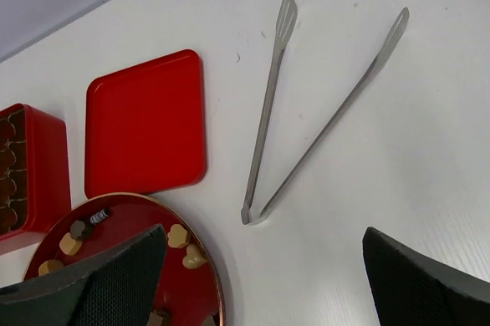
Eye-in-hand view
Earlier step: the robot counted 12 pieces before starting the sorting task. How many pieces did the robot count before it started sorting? It counted 12 pieces.
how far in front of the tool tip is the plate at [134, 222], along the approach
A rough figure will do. About 159 millimetres along the axis.
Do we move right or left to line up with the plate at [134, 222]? Left for the plate at [134, 222].
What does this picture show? A pair of metal tongs lies on a white surface near a flat red square, a red container and a round red dish holding small pieces, with two dark gripper fingers at the bottom edge.
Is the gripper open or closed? The gripper is open.
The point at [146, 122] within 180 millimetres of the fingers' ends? no
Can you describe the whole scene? Several items rest on a white tabletop seen from above. On the left are a flat red square with rounded corners, a red container with round brown shapes in it, and a round red dish with small tan and dark pieces, while long metal tongs lie open toward the top. Two dark gripper fingers reach in from the bottom corners.
